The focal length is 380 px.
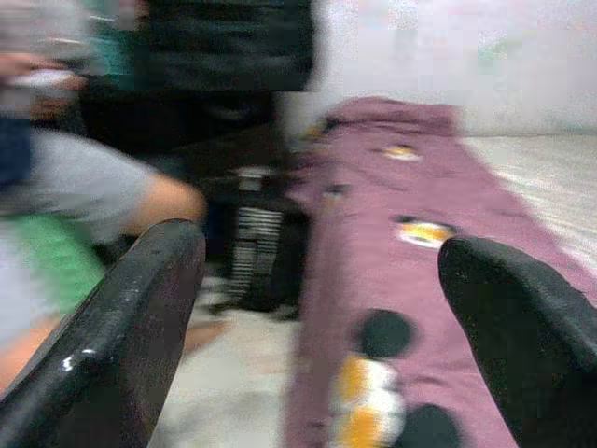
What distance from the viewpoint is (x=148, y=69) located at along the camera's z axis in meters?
0.91

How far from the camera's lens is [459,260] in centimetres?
9.2

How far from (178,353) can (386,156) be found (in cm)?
108.3

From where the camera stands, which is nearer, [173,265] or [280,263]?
[173,265]

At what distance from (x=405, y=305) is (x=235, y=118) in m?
0.63

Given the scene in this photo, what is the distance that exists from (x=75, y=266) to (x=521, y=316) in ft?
2.58

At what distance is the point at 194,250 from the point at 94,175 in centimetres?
70.7

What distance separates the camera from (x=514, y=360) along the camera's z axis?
0.07 meters

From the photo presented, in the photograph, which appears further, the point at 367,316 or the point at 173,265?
the point at 367,316

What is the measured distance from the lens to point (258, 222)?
103.3cm

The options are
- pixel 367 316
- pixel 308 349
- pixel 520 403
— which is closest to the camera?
pixel 520 403

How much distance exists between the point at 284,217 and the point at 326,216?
160 millimetres

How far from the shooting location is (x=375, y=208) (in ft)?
2.79

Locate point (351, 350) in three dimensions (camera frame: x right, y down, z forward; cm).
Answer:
(7.4, 18.5, 54.1)

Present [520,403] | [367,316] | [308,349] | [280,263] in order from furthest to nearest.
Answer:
1. [280,263]
2. [308,349]
3. [367,316]
4. [520,403]

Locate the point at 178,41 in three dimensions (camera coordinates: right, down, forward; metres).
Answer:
(-0.280, -0.416, 0.870)

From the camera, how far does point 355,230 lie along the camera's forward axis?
79.0cm

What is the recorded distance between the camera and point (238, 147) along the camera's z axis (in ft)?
3.30

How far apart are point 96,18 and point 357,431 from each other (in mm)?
1100

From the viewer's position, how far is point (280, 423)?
0.83m

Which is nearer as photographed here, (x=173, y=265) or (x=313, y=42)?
(x=173, y=265)

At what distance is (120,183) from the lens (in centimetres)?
72.9

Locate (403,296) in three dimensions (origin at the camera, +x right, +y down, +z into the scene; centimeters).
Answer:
(16.3, 11.7, 59.2)
